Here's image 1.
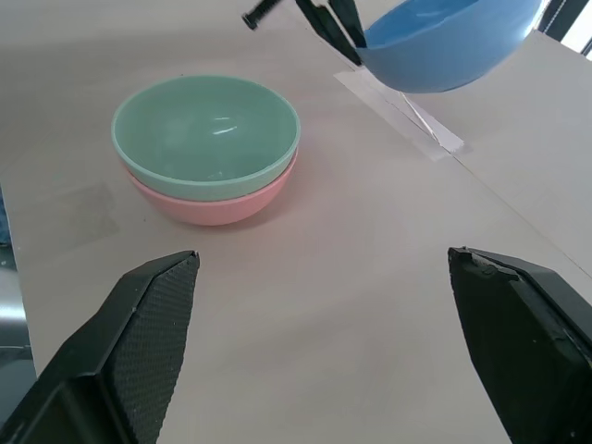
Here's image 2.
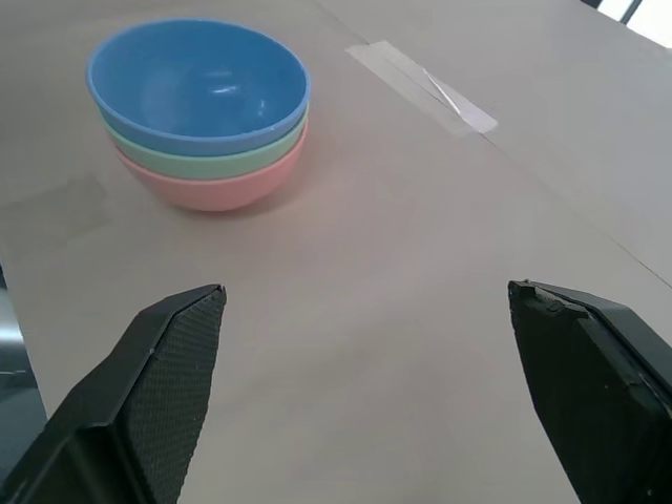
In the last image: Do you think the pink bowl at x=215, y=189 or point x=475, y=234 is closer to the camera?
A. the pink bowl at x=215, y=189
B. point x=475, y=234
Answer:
A
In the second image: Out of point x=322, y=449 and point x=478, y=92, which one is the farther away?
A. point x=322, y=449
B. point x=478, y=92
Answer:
B
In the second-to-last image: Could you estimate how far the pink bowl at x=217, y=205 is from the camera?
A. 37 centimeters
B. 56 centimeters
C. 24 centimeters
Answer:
C
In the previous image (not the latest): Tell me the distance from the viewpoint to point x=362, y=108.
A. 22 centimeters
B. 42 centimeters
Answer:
B
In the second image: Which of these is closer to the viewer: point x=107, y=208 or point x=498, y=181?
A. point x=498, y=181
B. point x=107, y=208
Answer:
B
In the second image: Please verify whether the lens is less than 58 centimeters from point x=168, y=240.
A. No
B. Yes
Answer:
B
